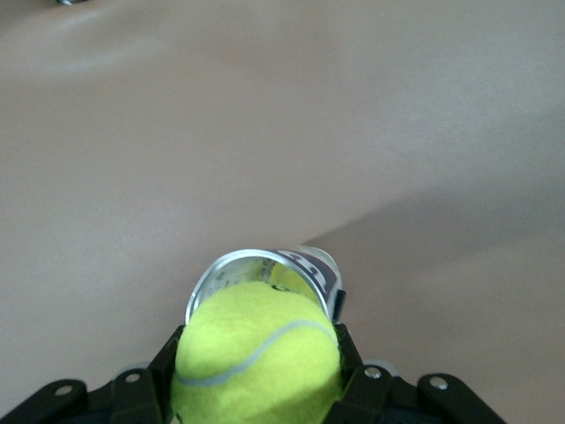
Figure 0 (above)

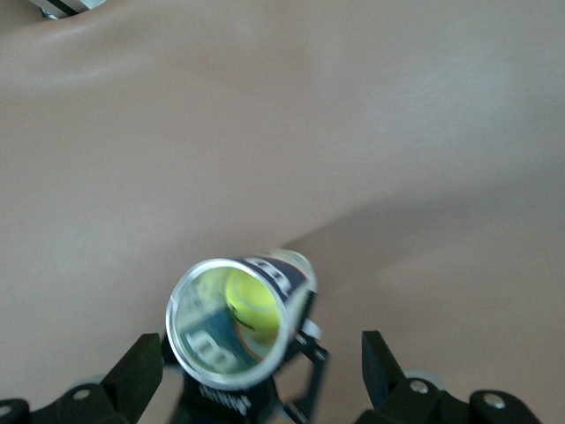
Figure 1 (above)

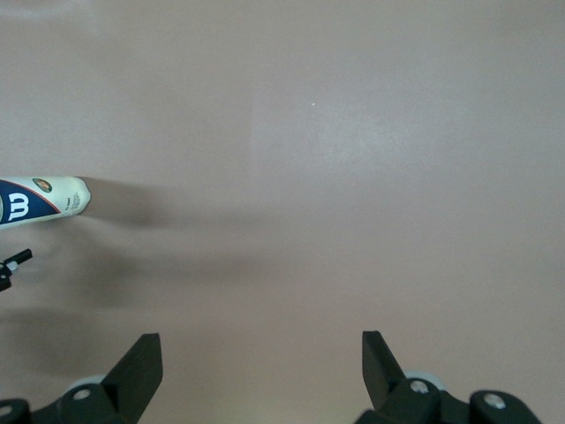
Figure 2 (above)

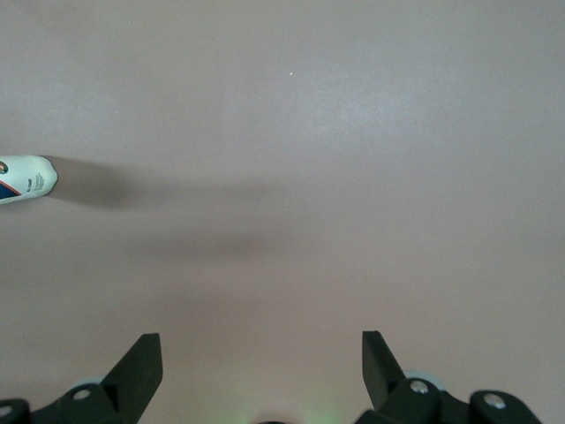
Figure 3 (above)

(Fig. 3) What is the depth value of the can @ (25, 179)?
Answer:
Around 52.1 centimetres
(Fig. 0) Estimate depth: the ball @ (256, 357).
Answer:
Around 10.6 centimetres
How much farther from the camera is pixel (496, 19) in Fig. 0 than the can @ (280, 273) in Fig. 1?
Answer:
10.3 centimetres
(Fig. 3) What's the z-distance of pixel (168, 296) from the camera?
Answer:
Around 64.4 centimetres
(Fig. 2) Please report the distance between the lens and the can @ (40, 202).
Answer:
Around 49.3 centimetres
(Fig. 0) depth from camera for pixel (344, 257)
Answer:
Around 37.0 centimetres
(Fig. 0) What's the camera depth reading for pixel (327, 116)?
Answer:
Around 36.2 centimetres
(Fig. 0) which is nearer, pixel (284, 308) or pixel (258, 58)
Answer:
Pixel (284, 308)
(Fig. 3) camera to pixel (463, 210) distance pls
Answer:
Around 59.4 centimetres
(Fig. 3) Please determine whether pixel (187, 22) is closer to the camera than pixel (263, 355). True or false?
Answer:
True
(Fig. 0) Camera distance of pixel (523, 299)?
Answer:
Around 35.0 centimetres
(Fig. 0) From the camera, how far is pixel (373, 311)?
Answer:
Around 36.9 centimetres
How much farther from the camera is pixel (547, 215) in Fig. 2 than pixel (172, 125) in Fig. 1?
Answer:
21.7 centimetres
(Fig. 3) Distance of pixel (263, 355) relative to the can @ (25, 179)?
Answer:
Around 50.7 centimetres
